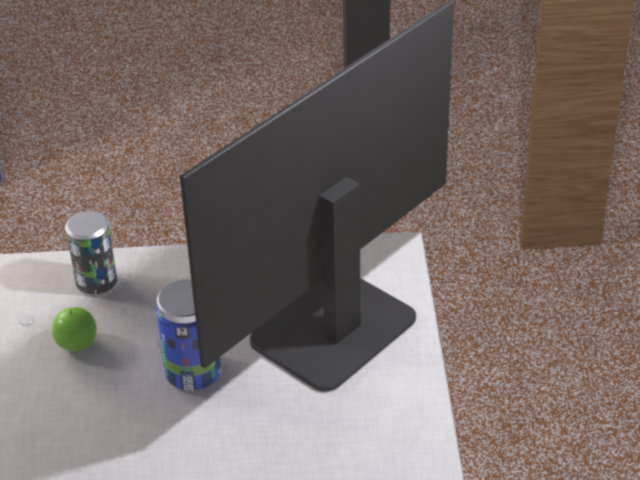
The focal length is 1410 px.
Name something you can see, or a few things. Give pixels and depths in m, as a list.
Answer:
- jar [182,339]: 1.972 m
- monitor [320,210]: 1.951 m

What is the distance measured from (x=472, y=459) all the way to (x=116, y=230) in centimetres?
112.1

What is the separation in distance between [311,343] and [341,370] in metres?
0.072

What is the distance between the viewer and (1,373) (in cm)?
208.1

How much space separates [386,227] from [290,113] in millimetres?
369

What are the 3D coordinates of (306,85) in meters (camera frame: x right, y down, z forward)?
(-0.038, -0.436, 3.987)

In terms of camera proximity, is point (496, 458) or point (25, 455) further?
point (496, 458)

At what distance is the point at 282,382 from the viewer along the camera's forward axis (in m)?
2.054

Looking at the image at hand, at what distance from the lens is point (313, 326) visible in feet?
6.979

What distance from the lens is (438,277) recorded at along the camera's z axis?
3358 millimetres

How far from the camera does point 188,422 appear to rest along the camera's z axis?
1999 mm

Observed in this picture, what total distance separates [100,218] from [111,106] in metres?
1.822

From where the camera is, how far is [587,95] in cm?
314.0

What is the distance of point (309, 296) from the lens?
217.8 centimetres

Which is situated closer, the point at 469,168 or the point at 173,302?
the point at 173,302

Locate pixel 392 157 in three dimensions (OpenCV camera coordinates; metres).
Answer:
(0.105, -0.119, 2.041)

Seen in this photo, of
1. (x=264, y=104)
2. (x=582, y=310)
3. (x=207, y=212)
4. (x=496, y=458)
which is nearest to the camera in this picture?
(x=207, y=212)

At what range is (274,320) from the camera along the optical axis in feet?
7.018
